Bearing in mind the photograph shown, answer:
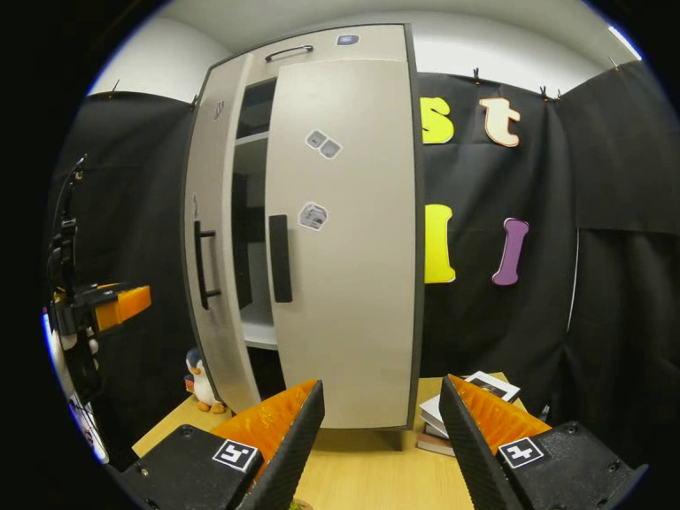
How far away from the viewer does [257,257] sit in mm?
795

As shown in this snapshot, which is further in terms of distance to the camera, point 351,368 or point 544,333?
point 544,333

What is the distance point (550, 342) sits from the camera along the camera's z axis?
33.87 inches

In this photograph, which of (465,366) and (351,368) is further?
(465,366)

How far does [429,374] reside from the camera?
982mm

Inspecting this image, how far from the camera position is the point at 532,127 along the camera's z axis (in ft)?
2.710

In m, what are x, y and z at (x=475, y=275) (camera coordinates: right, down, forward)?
(0.511, 0.078, 0.922)

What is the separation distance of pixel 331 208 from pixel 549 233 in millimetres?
982

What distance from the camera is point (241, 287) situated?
75.6 centimetres

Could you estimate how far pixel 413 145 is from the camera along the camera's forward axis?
0.387m

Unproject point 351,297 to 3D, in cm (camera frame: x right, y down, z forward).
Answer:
(1.7, 7.6, 41.8)

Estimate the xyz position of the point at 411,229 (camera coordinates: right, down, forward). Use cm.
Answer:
(10.8, -4.6, 40.3)

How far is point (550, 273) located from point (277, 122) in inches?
44.84

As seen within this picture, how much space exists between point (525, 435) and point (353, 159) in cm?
42.1

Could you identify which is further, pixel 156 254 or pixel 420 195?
pixel 156 254

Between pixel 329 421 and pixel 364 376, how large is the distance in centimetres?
16.1

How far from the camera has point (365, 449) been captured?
0.480 metres

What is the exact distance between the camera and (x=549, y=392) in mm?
846

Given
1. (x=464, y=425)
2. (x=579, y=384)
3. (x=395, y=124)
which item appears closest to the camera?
(x=464, y=425)

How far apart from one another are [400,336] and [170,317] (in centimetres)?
108.1

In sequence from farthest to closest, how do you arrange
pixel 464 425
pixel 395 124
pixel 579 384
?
pixel 579 384 → pixel 395 124 → pixel 464 425

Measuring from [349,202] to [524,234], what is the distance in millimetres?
858

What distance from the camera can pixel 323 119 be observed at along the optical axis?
0.392 metres
